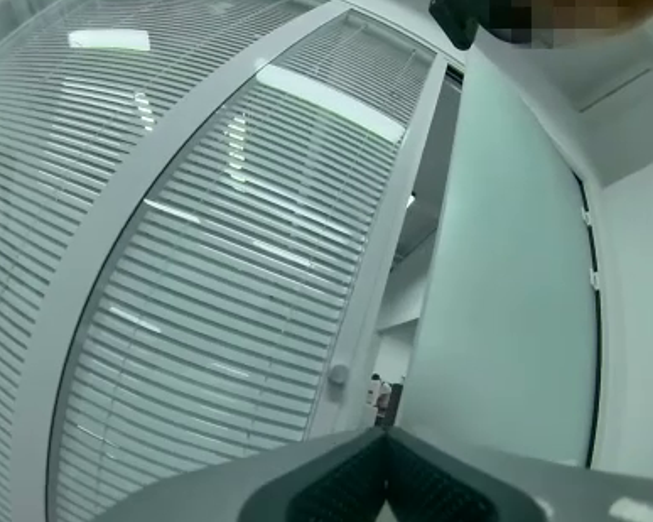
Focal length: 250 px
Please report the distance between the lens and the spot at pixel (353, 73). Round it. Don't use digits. Twenty-five inches
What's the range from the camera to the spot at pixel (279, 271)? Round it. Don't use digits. Seventeen inches
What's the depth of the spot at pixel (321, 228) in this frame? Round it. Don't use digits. Eighteen inches
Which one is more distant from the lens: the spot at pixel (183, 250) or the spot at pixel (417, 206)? The spot at pixel (417, 206)
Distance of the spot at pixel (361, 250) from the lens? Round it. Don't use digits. Eighteen inches
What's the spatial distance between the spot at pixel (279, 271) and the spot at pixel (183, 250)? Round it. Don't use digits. Six inches
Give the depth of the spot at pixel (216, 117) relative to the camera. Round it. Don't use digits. Twenty inches
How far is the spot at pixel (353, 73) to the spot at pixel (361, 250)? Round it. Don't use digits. Twenty-one inches
